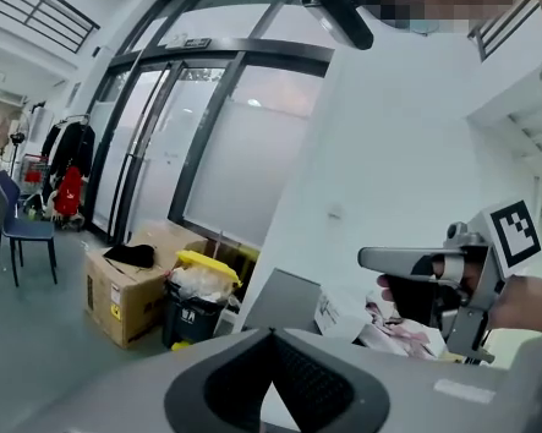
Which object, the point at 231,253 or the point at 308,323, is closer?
the point at 308,323

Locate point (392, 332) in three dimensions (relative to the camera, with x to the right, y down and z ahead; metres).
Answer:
(0.304, 0.279, 0.355)

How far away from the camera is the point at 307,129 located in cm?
119.4

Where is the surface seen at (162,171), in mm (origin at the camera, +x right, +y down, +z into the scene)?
(-1125, -488, 1766)

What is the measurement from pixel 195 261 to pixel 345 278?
37.68 inches

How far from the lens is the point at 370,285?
3.647ft

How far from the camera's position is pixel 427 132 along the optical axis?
1064 millimetres

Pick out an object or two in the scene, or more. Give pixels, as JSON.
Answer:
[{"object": "glass doors", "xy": [153, 140]}]

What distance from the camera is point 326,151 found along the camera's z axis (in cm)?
119.1

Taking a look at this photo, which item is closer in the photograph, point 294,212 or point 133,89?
point 294,212

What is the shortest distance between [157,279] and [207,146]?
128.8 centimetres

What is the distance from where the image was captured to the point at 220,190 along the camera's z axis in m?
1.67

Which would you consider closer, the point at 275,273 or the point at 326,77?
the point at 275,273

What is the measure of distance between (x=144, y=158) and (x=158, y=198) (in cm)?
52.4

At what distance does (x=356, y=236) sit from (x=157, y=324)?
1518 millimetres

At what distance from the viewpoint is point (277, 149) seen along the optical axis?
1.59 metres

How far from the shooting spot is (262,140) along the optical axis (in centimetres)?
161.5

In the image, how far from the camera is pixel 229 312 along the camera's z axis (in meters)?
1.50
